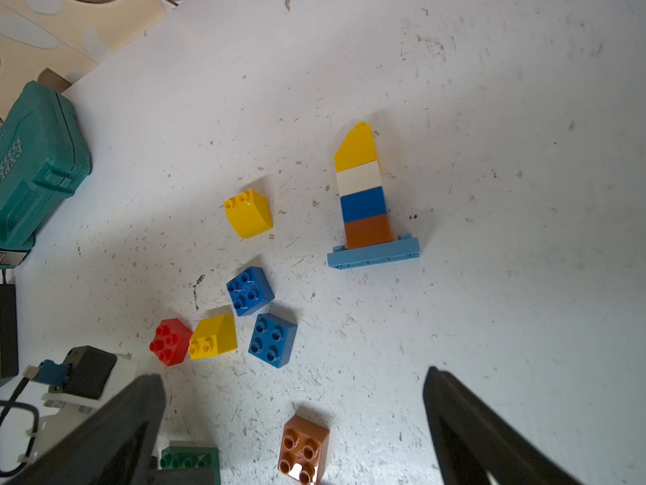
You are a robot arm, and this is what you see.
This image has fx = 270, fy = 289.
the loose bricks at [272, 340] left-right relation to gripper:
left
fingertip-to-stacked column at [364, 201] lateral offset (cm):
right 5
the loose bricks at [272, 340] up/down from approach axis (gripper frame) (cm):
down 8
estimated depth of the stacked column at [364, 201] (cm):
20
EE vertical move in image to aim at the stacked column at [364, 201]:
up
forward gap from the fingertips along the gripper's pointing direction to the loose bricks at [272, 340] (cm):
10
